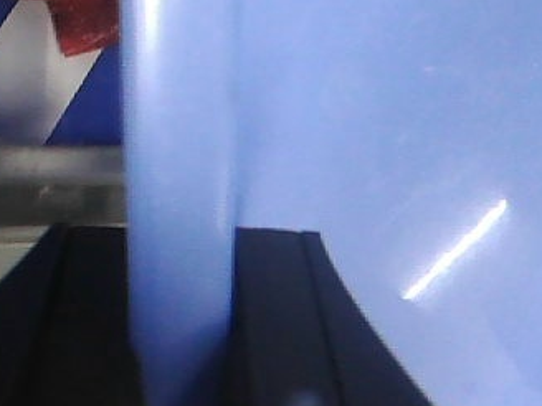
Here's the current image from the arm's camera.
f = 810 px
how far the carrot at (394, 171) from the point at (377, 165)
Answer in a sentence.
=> I don't see a carrot.
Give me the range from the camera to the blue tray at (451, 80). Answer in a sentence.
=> From where the picture was taken, the blue tray at (451, 80) is about 17.0 centimeters away.
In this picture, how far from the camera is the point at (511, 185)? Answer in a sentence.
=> From where the picture was taken, the point at (511, 185) is about 18.7 centimeters away.
